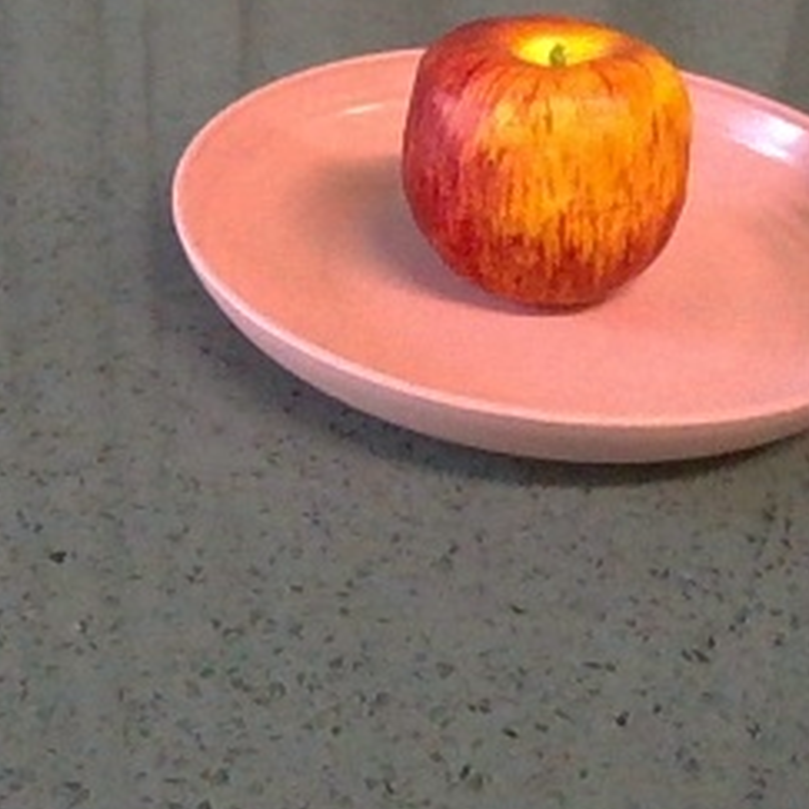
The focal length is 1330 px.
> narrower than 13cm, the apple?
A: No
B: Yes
B
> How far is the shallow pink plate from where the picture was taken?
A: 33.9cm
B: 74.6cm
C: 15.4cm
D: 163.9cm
A
